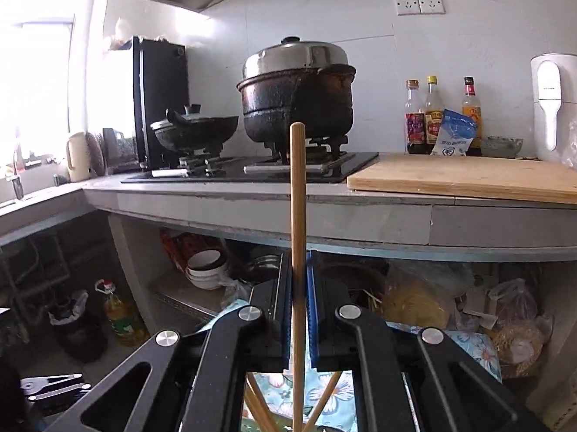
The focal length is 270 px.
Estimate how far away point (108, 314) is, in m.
0.925
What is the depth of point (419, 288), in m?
0.576
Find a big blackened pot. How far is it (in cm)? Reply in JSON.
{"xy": [297, 96], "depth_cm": 51.6}
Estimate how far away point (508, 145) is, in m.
0.540
